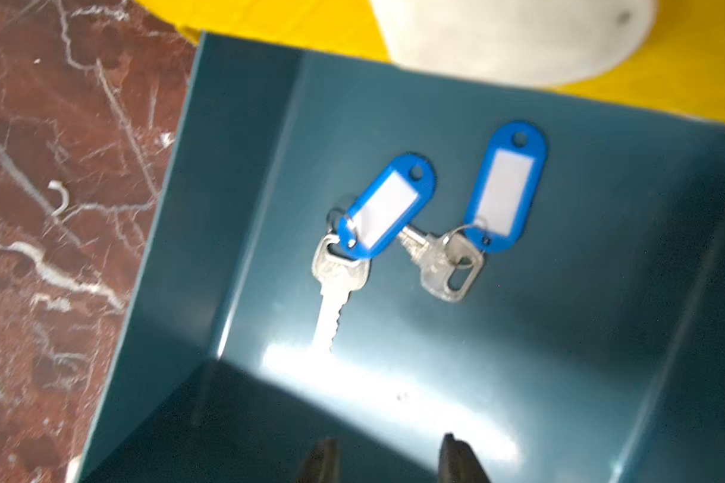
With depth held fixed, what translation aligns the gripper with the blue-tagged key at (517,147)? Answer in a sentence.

The move is 5.1 centimetres right and 4.3 centimetres up.

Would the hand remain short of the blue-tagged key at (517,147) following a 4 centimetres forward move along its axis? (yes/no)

Yes.

